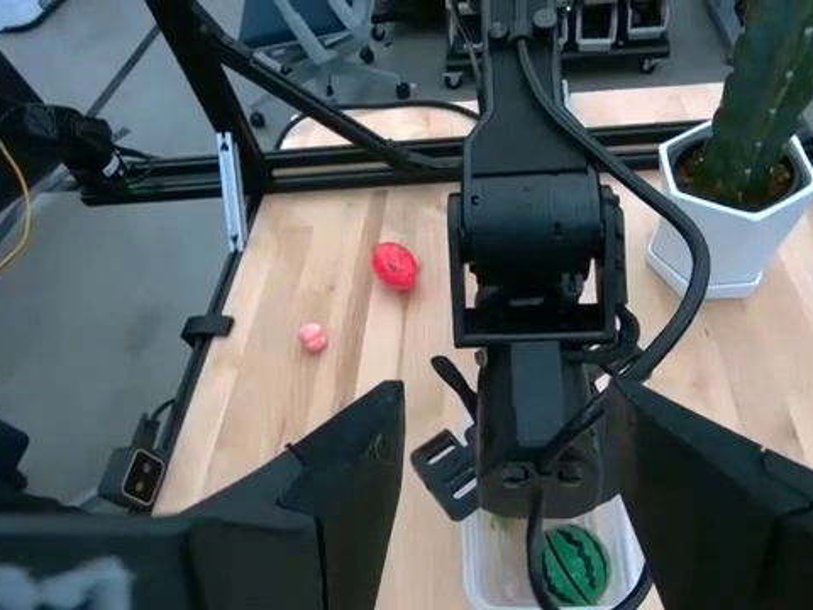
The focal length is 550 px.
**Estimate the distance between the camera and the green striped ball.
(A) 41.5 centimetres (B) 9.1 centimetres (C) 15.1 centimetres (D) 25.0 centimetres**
A

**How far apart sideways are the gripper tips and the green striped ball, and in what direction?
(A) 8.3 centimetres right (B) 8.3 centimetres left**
A

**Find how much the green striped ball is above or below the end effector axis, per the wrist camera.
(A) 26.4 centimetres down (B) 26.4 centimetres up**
A

